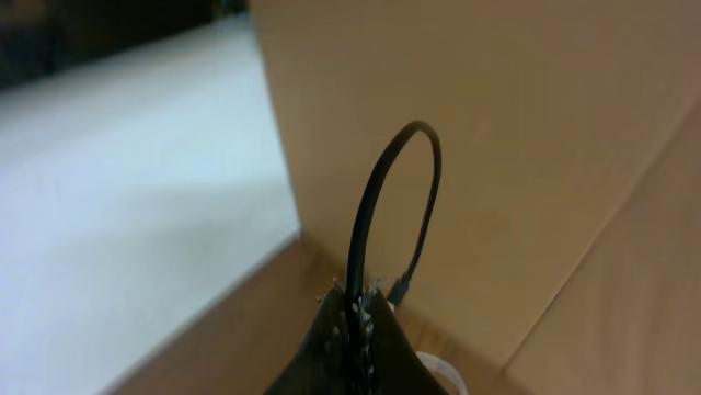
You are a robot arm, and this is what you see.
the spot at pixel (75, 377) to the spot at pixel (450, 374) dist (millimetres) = 493
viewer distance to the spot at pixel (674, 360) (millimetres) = 310
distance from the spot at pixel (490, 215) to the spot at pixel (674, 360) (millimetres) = 195
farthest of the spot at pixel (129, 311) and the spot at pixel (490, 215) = spot at pixel (129, 311)
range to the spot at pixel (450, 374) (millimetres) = 497
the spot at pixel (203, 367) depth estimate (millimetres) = 516
